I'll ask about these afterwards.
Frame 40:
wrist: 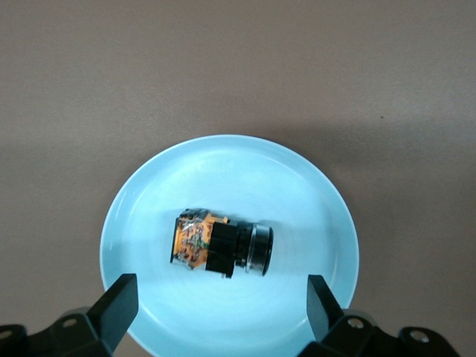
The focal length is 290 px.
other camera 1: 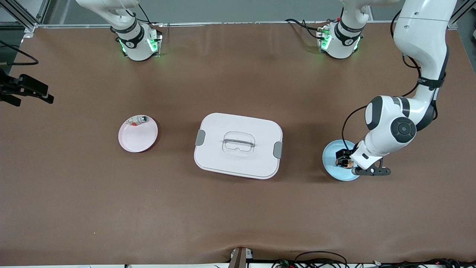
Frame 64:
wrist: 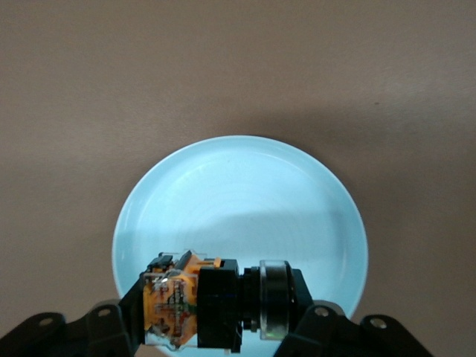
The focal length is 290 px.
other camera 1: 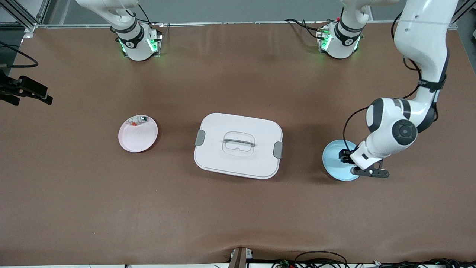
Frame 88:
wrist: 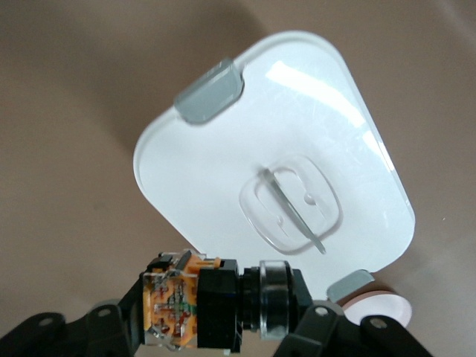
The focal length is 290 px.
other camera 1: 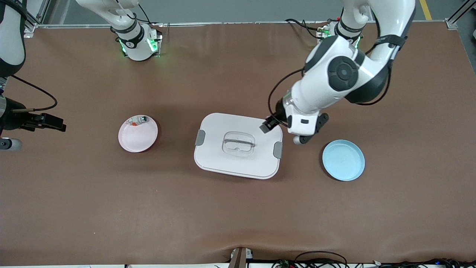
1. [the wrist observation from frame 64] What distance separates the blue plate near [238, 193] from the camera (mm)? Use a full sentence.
Relative to the camera, the blue plate near [238, 193] sits at a depth of 211 millimeters.
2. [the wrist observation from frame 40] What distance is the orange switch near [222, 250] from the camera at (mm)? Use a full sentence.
From the lens, the orange switch near [222, 250] is about 187 millimeters away.
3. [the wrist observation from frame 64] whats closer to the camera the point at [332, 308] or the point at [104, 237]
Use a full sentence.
Between the point at [332, 308] and the point at [104, 237], the one closer to the camera is the point at [332, 308].
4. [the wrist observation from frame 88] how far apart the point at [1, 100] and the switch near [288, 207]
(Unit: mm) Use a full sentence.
A string stretched from the point at [1, 100] to the switch near [288, 207] would measure 398 millimeters.
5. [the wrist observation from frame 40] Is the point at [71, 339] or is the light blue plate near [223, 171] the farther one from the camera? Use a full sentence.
Checking the point at [71, 339] against the light blue plate near [223, 171], the farther from the camera turns out to be the light blue plate near [223, 171].
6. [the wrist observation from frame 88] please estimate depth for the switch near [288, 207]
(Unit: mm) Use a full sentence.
The depth of the switch near [288, 207] is 321 millimeters.
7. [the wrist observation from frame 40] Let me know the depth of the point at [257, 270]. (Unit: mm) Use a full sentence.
The depth of the point at [257, 270] is 193 millimeters.
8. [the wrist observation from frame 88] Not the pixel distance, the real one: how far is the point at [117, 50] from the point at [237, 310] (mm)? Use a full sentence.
distance from the point at [117, 50] to the point at [237, 310] is roughly 372 millimeters
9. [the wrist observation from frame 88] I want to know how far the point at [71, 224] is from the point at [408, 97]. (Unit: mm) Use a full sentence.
As the crow flies, the point at [71, 224] to the point at [408, 97] is 575 millimeters.
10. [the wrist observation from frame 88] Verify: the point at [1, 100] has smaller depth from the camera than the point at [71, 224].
yes
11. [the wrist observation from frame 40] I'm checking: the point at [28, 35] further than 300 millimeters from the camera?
no
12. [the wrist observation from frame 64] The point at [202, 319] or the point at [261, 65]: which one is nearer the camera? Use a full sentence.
Of the point at [202, 319] and the point at [261, 65], nearest the camera position is the point at [202, 319].
